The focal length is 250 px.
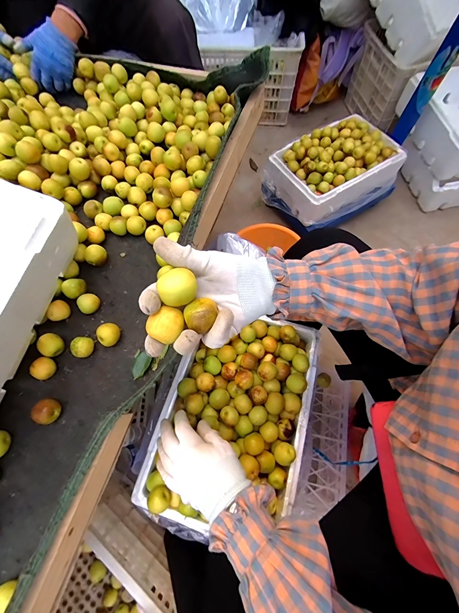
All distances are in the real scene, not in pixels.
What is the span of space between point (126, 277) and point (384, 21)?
1.390 meters

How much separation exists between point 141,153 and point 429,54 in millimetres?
1018

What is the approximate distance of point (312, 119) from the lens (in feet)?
4.139

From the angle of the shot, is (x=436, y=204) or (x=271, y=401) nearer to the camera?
(x=271, y=401)

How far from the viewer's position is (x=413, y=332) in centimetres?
30.0

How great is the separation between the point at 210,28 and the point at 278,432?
1.617 meters

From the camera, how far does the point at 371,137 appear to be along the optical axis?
83.5 cm

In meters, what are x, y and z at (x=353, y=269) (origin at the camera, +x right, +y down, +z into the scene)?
(0.132, -0.039, 0.269)

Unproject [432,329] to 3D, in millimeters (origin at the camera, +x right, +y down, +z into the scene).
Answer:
(213, 24, 266)

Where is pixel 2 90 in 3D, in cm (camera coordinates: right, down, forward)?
(-50.0, -47.5, 55.7)

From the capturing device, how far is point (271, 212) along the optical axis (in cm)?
100.4

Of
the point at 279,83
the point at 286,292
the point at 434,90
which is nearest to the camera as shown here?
the point at 286,292

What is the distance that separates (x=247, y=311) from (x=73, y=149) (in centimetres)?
52.4

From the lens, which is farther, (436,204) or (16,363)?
(436,204)

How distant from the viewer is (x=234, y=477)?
29.3 centimetres

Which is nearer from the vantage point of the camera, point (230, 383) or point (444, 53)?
point (230, 383)

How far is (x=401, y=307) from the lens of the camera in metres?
0.294

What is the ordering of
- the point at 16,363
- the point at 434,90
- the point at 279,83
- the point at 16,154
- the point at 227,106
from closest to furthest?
the point at 16,363 < the point at 16,154 < the point at 227,106 < the point at 434,90 < the point at 279,83

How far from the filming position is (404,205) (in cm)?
94.2

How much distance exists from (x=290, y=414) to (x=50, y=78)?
950mm

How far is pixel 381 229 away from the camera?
93.8 centimetres

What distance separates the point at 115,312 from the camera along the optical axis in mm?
422

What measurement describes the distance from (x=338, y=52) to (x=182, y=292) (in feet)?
5.167
